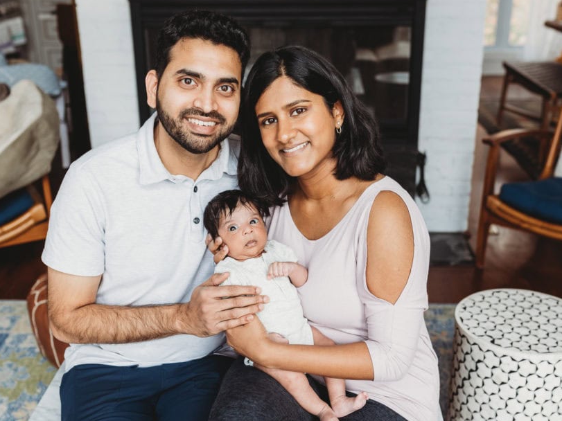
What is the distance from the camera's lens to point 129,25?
10.7 feet

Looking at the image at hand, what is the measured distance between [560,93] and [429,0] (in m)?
1.95

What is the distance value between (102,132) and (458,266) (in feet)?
6.49

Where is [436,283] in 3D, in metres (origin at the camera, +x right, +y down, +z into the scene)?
(0.73, 0.34, 3.10)

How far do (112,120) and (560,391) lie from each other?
2.54 m

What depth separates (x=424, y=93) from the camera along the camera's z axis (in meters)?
3.35

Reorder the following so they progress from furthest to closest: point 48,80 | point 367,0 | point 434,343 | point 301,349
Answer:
point 48,80 > point 367,0 > point 434,343 > point 301,349

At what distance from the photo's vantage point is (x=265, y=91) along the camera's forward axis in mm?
1545

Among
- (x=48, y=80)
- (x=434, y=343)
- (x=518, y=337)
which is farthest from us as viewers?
(x=48, y=80)

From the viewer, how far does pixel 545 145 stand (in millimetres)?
3449

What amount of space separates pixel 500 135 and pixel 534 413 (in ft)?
5.81

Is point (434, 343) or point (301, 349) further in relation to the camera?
point (434, 343)

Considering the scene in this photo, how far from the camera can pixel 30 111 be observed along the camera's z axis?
2.96 m

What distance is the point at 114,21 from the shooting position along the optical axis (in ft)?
10.7

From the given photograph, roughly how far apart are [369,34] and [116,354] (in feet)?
7.46

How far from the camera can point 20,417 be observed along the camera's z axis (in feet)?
7.16

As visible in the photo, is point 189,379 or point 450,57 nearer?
point 189,379

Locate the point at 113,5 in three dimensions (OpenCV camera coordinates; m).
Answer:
(-0.84, -1.03, 3.23)

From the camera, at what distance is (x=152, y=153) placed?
1604mm

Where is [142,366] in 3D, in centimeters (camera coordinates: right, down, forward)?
(-35, 40, 165)

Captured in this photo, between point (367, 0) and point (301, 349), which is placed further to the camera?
point (367, 0)

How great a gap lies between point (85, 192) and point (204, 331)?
17.4 inches

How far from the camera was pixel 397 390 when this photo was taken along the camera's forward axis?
1488 millimetres
